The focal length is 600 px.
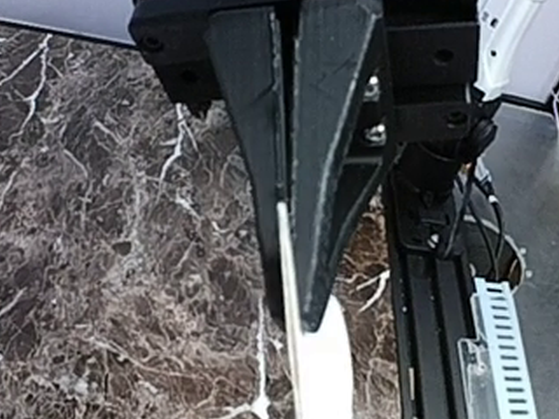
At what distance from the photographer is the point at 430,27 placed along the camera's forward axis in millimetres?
171

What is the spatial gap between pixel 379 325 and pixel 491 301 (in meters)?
0.123

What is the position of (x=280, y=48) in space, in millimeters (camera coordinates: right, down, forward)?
(0, -41, 150)

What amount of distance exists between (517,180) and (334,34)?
59.9cm

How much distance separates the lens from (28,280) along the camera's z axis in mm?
460

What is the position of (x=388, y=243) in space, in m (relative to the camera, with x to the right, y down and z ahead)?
(0.105, 0.034, 0.575)

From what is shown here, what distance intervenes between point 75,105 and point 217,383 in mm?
335

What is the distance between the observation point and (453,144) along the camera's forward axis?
1.776ft

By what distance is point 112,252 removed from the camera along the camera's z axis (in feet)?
1.635

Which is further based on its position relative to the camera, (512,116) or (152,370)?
(512,116)

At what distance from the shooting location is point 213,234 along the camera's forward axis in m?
0.535

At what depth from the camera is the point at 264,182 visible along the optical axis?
13.9cm

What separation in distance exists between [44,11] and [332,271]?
735 millimetres

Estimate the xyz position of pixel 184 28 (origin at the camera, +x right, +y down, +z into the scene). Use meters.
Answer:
(-0.027, -0.050, 0.162)

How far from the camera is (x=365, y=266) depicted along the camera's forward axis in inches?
21.64

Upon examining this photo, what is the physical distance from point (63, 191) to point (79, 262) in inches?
3.22

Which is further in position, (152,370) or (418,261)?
(418,261)

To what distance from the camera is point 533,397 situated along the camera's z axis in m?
0.481

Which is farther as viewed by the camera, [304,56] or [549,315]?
[549,315]

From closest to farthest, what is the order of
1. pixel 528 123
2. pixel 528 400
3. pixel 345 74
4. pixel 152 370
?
1. pixel 345 74
2. pixel 152 370
3. pixel 528 400
4. pixel 528 123

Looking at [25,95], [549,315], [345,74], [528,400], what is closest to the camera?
[345,74]

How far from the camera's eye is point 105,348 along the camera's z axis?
0.439 m

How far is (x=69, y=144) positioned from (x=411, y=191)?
0.348m
